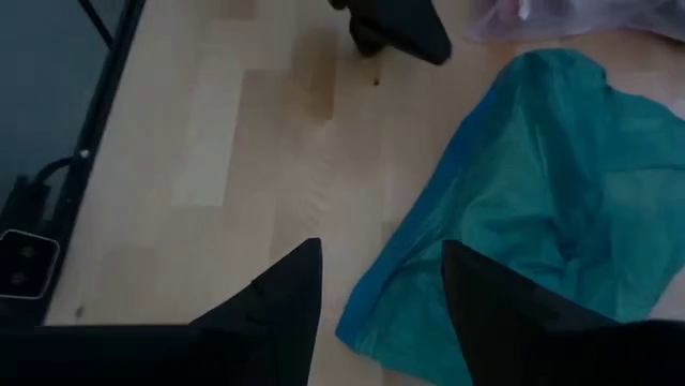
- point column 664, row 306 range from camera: 0.257m
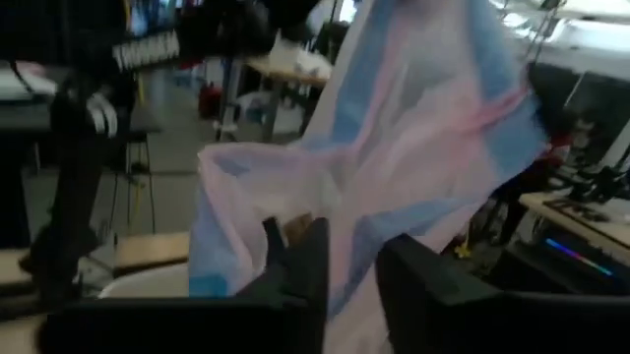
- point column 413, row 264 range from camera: 0.071m
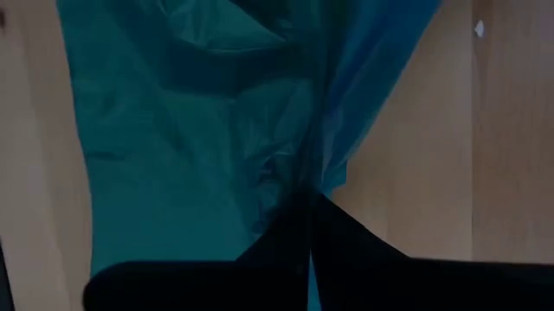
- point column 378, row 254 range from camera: 0.060m
